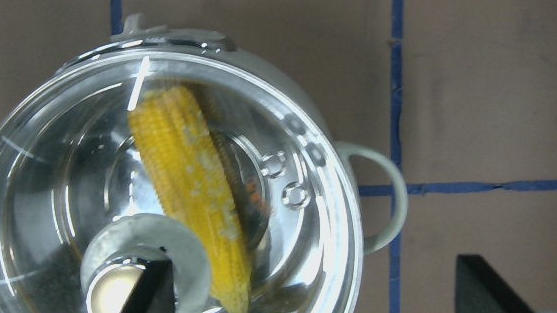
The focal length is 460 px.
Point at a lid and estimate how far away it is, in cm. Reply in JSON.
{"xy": [55, 200], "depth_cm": 33.3}
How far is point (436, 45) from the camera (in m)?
0.40
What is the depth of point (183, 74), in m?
0.28
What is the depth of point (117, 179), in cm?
36.9
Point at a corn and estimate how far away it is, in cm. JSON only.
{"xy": [190, 180], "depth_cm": 31.5}
